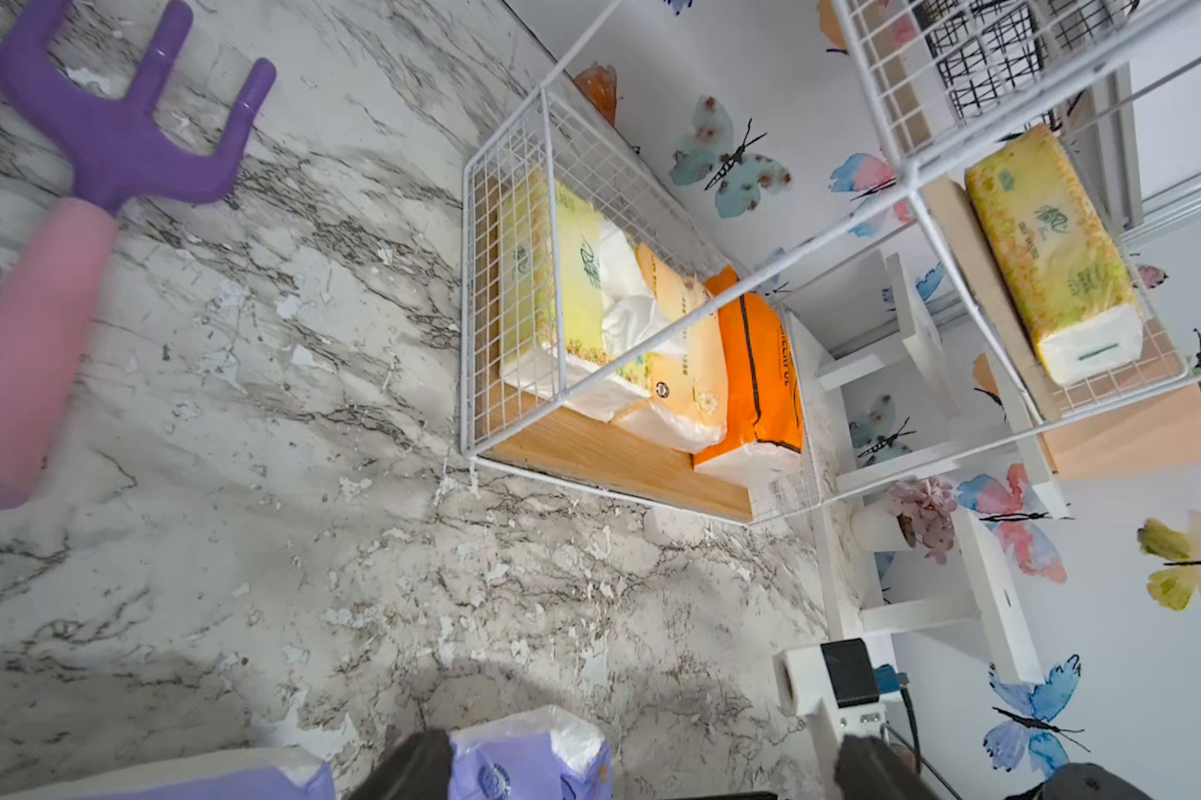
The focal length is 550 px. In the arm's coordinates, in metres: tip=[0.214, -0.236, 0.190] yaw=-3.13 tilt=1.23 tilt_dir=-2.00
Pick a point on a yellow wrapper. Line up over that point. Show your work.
Yellow wrapper: at (1064, 267)
Spot straight below the gripper: (313, 782)
Offset right in the image ≈ 0.229 m
Offset up in the image ≈ 0.234 m
Image right, in the arm's axes = (cos(yaw), sin(yaw)) = (cos(-3.13), sin(-3.13)) = (-1.000, -0.012)
Image up, in the arm's axes = (-sin(yaw), cos(yaw)) = (0.012, -1.000)
Move = offset right × image right + offset up × image up = 0.229 × (-1.000, -0.012) + 0.234 × (0.012, -1.000) = (-0.226, -0.237) m
Goal = tip + move = (0.214, -0.236) + (-0.226, -0.237) = (-0.012, -0.473) m
Length of the move = √((-0.226)² + (-0.237)²) = 0.327 m
Lined up before the move (within 0.02 m)? 0.327 ≥ 0.02, so no
